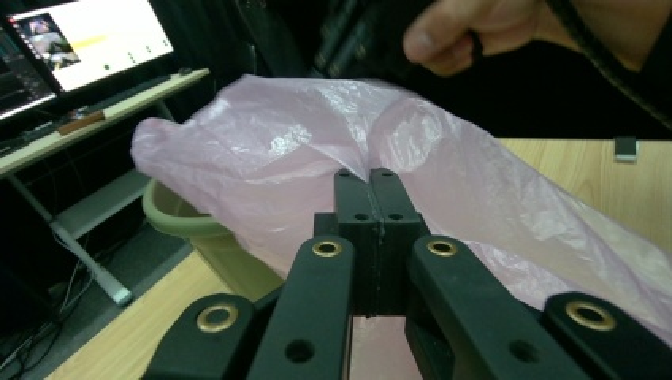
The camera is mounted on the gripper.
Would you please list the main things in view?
Black gripper, pink plastic bag, green bin, hand, screens, desk
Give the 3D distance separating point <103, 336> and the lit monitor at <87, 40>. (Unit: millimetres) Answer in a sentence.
It comes to 1688 millimeters.
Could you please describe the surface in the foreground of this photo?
It is a light-coloured surface with a wood-grain look.
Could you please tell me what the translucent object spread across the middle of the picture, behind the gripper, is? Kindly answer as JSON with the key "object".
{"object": "pink plastic bag"}
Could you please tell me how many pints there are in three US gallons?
24 US pints
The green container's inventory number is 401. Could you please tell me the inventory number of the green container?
The green container's inventory number is 401.
